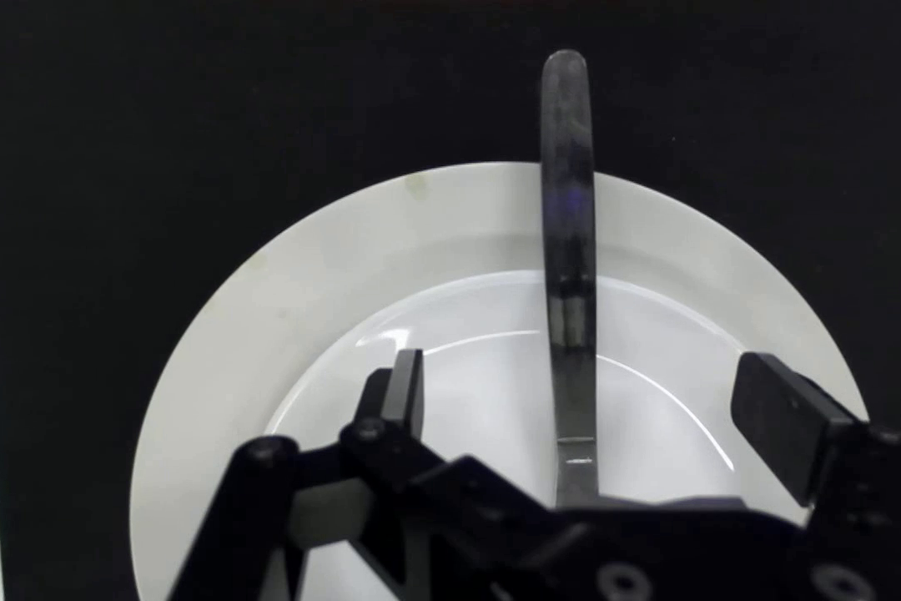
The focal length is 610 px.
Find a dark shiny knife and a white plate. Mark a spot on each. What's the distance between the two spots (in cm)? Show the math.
Dark shiny knife: pixel (567, 168), depth ≈ 16.3 cm
White plate: pixel (400, 270), depth ≈ 18.6 cm
Difference across the image ≈ 5.4 cm
Depth difference = 18.6 - 16.3 = 2.3 cm
Total distance = √(difference across the image² + depth difference²) = √(5.4² + 2.3²) = 5.9 cm
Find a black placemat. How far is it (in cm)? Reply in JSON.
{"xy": [178, 119], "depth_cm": 19.6}
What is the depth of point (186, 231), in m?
0.20
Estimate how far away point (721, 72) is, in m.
0.19
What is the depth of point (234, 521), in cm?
9.0
